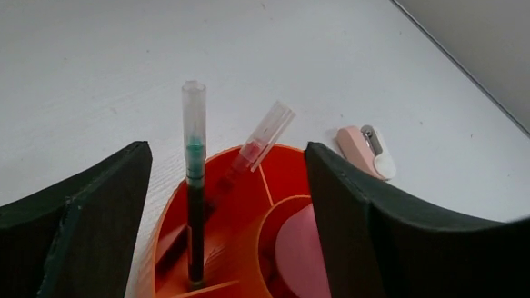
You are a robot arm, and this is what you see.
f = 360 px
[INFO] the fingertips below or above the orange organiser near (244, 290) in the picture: above
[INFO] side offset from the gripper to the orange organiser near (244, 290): right 0.007 meters
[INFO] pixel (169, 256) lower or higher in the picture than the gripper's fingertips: lower
